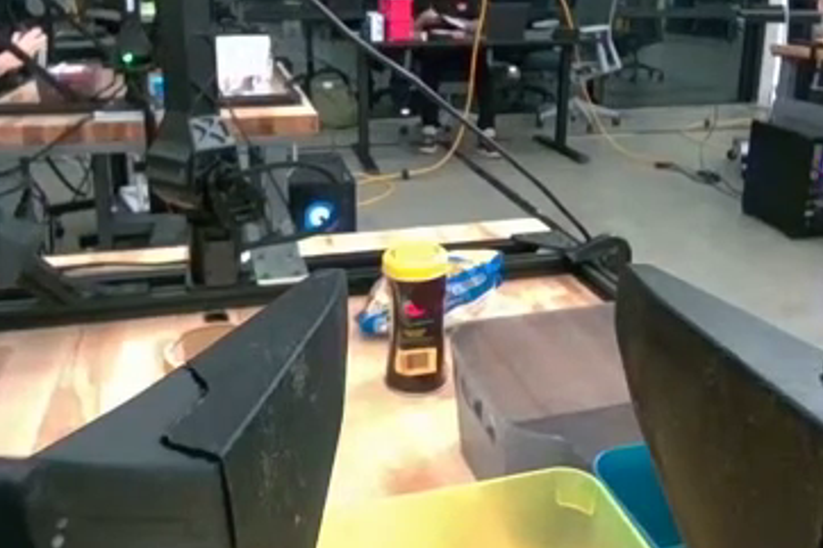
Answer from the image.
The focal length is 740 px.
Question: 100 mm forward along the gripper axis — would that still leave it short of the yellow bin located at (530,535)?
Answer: Yep.

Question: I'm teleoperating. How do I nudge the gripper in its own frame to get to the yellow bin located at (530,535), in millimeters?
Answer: 41 mm to the right, then 245 mm down, then 194 mm forward.

